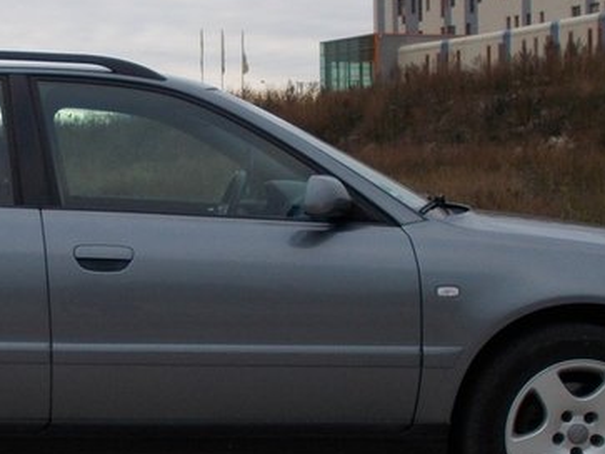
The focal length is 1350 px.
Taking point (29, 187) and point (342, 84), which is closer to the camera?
point (29, 187)

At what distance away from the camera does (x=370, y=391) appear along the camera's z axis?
4656 millimetres

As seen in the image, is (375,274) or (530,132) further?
(530,132)

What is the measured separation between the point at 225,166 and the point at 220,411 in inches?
33.5

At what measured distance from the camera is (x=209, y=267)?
4.54 metres

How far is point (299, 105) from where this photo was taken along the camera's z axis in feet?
97.7

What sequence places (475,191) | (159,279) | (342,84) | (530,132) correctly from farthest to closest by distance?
(342,84)
(530,132)
(475,191)
(159,279)

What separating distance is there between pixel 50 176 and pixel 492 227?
1551 millimetres

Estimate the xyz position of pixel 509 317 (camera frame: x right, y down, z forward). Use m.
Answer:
(0.68, 0.30, 4.68)

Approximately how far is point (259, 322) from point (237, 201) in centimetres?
44

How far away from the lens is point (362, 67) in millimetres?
53191

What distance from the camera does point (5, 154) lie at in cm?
464

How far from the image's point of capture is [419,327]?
15.2 feet

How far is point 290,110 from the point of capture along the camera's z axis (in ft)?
97.2

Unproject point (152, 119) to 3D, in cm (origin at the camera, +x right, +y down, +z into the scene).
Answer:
(-53, -38, 482)

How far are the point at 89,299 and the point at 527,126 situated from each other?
73.6 ft

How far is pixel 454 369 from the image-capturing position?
184 inches

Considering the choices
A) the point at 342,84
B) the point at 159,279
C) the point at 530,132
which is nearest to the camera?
the point at 159,279

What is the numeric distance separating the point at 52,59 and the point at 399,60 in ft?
120

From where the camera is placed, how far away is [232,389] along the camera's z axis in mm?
4575

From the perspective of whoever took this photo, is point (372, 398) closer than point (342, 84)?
Yes

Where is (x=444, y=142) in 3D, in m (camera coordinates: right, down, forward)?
(2.64, -1.59, 26.51)

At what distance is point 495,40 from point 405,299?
1391 inches
